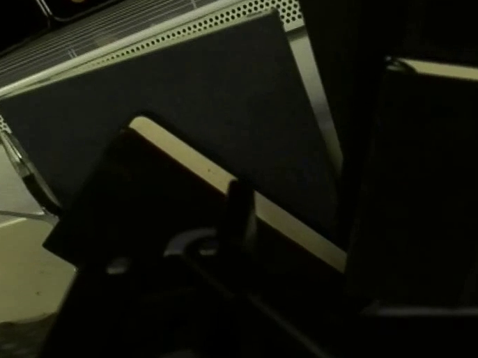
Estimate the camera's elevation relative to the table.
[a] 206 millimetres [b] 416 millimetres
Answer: [a]
